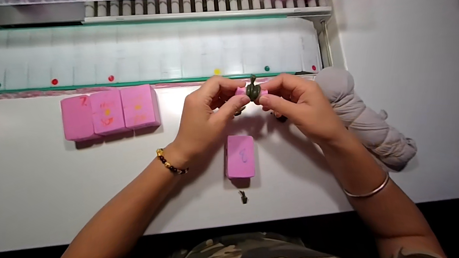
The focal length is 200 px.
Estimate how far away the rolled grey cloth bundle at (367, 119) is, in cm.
34.8
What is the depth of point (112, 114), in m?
0.318
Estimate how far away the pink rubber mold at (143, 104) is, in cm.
33.7
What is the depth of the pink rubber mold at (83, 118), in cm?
33.4
